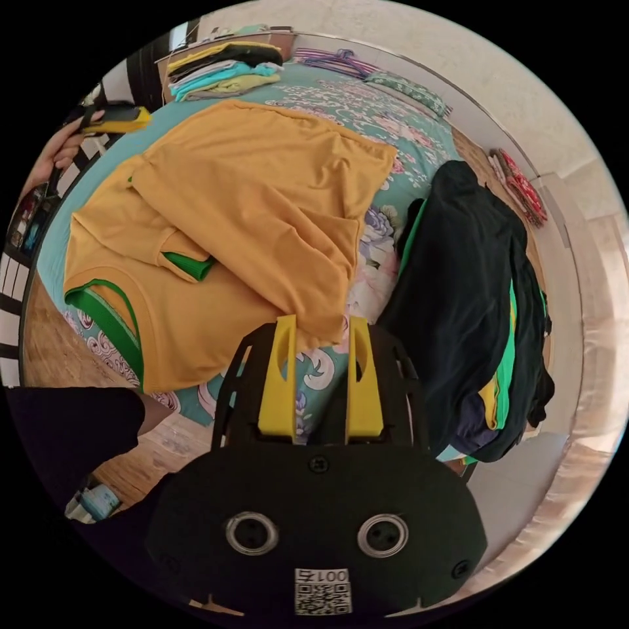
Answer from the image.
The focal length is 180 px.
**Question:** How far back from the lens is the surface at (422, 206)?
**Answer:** 225 mm

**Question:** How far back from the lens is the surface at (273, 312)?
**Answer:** 183 mm

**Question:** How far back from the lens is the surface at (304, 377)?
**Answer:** 192 mm

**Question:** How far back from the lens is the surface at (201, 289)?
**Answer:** 175 mm

